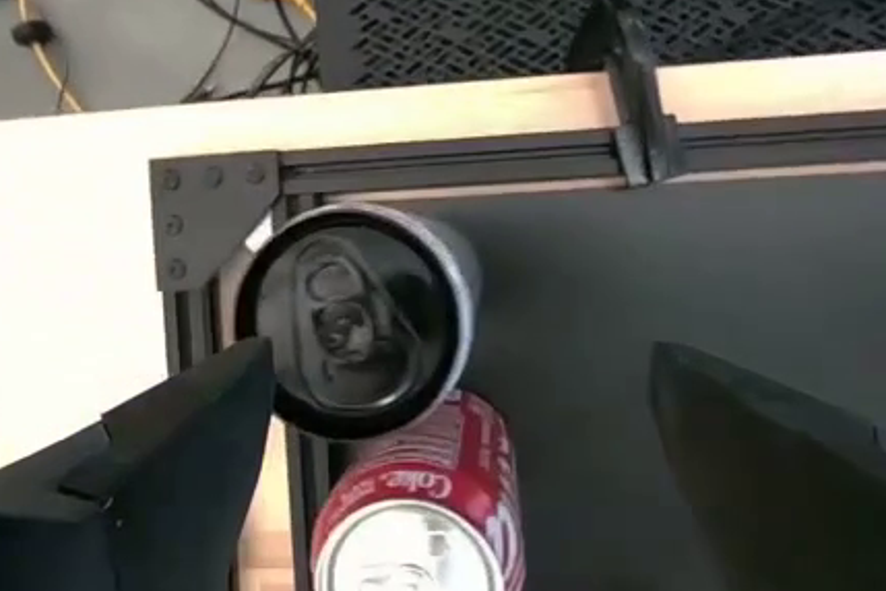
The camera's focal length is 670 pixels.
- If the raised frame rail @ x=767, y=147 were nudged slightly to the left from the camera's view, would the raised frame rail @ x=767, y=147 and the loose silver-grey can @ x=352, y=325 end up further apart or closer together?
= closer together
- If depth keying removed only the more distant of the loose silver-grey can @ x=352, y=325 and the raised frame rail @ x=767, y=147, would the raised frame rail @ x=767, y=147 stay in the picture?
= no
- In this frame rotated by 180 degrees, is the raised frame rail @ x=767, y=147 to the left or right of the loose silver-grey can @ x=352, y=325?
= left
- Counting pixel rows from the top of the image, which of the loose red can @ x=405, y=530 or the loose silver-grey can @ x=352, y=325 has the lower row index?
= the loose silver-grey can
